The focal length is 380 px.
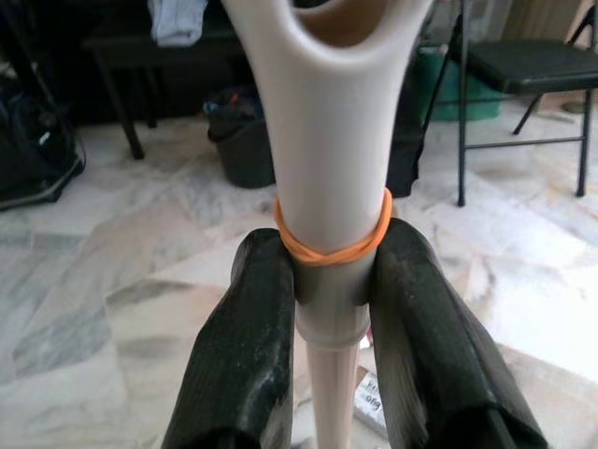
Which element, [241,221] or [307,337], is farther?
[241,221]

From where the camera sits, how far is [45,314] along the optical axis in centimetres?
96.8

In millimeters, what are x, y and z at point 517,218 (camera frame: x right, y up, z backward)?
(676, 9, -1197)

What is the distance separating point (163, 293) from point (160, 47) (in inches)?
30.82

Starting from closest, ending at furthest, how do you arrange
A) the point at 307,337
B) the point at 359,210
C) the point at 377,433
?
the point at 359,210
the point at 307,337
the point at 377,433

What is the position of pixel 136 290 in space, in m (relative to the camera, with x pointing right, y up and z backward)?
(-0.444, -0.185, -1.015)

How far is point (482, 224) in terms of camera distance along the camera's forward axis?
1182 millimetres

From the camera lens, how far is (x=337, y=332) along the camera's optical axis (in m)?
0.101

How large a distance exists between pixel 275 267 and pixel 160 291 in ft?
3.353

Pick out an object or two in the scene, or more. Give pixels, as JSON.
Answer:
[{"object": "orange rubber band", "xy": [327, 257]}]

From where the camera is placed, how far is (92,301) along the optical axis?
3.263ft

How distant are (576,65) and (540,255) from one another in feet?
1.777

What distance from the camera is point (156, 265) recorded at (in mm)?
1082

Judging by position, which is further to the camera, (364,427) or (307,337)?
(364,427)

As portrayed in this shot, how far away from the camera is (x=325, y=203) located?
0.067 metres

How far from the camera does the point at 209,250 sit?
1121 mm

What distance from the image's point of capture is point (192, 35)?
3.911ft
